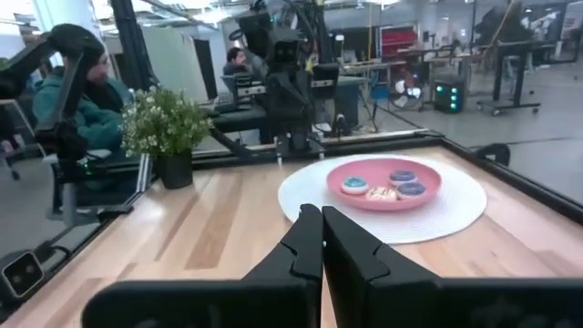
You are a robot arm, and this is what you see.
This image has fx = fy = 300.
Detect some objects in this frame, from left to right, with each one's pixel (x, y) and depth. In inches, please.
potted plant: [160, 123]; 22.4 in
donut: [355, 185]; 20.9 in
pink plate: [376, 172]; 22.9 in
donut: [381, 193]; 19.1 in
donut: [398, 178]; 21.1 in
donut: [410, 189]; 19.1 in
black computer tower: [449, 91]; 144.0 in
white round placemat: [460, 200]; 18.9 in
office chair: [498, 153]; 24.3 in
black rolling cart: [521, 49]; 135.4 in

